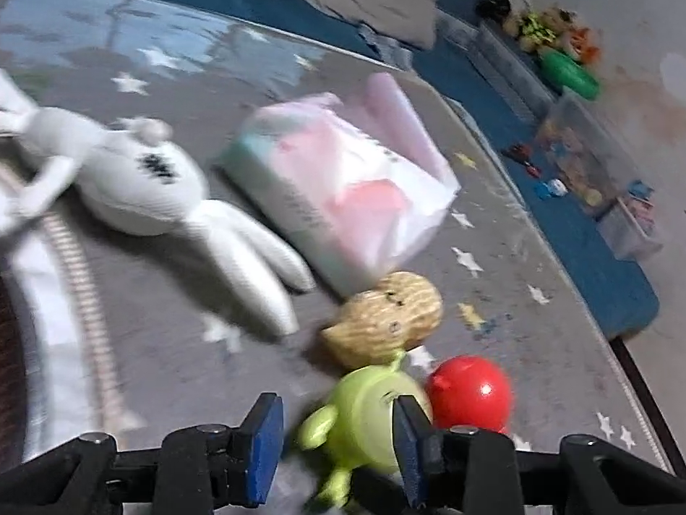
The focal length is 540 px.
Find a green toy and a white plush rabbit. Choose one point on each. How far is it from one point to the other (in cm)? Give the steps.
Green toy: at (354, 425), depth ≈ 21.6 cm
White plush rabbit: at (133, 177), depth ≈ 22.5 cm
Offset in the image plane ≈ 14.3 cm
Depth offset = 22.5 − 21.6 = 0.9 cm
Straight-line distance = √(offset in the image plane² + depth offset²) = √(14.3² + 0.9²) = 14.3 cm
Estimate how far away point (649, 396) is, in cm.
174.2
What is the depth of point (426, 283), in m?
0.290
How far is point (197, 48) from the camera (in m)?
0.405
